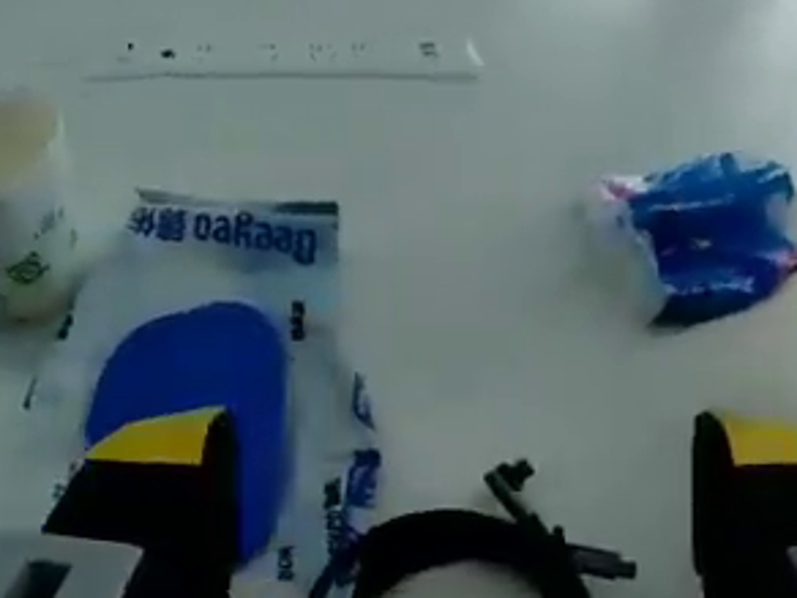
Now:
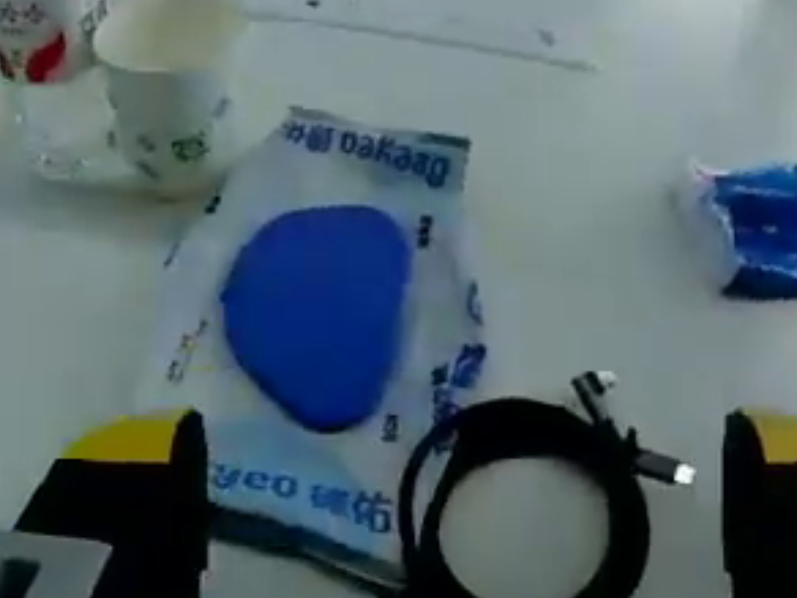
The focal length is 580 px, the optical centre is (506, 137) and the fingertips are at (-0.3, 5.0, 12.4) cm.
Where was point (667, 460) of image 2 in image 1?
[603, 554]
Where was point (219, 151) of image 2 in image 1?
[62, 264]
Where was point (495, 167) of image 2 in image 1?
[377, 219]
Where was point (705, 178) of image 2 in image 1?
[619, 196]
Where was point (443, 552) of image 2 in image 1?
out of view
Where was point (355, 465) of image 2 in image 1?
out of view
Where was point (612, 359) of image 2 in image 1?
[529, 437]
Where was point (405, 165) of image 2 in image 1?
[267, 244]
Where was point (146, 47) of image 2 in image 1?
out of view
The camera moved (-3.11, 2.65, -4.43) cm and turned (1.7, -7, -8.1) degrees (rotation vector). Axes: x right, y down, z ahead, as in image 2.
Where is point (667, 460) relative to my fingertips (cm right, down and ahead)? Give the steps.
Same point in image 1: (603, 554)
Lens distortion: too large to triangulate
Depth by eye ≈ 20.5 cm
Right of the camera ≈ 6.6 cm
Down from the camera ≈ 13.2 cm
From the fingertips = (right, down, depth) − fingertips = (6.6, 13.2, 20.5) − (-0.3, 5.0, 12.4) = (6.9, 8.2, 8.1) cm
Between the fingers? no
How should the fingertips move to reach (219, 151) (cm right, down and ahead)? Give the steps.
Same point in image 1: (62, 264)
Lens distortion: too large to triangulate
Depth by eye ≈ 26.3 cm
Right of the camera ≈ -14.2 cm
Down from the camera ≈ 0.7 cm
From the fingertips = (right, down, depth) − fingertips = (-14.2, 0.7, 26.3) − (-0.3, 5.0, 12.4) = (-13.9, -4.3, 13.9) cm
Between the fingers? no
